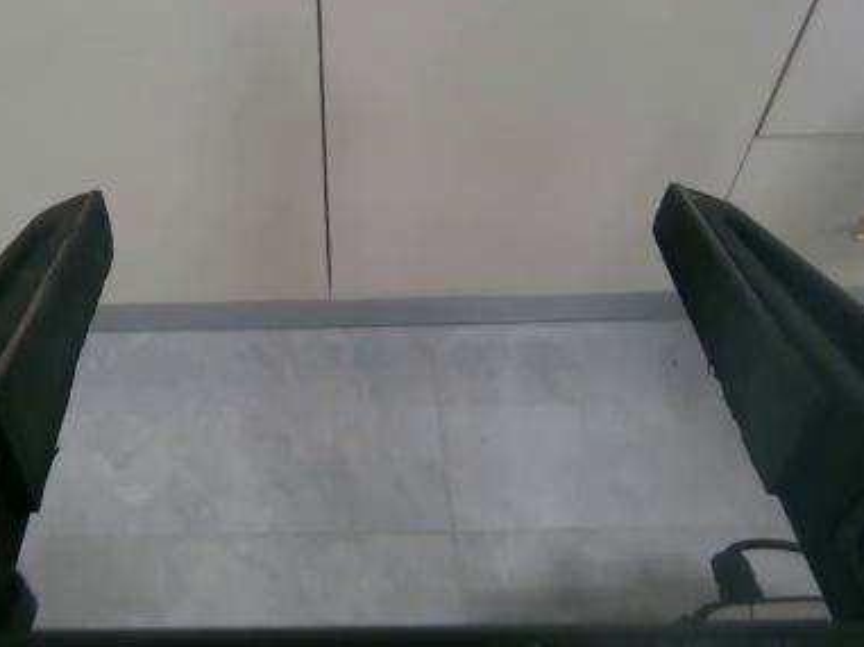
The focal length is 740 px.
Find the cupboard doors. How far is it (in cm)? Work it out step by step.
Location: (518, 35)
Edges: (327, 63), (781, 63)
Size in pixels = 781 - 327 = 454 px
True size: about 41.6 cm
Distance = focal length * true size / size in pixels = 740 * 41.6 / 454 = 67.8 cm
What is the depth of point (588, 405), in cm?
89.6
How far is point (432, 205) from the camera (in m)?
0.791
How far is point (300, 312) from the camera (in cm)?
100.1
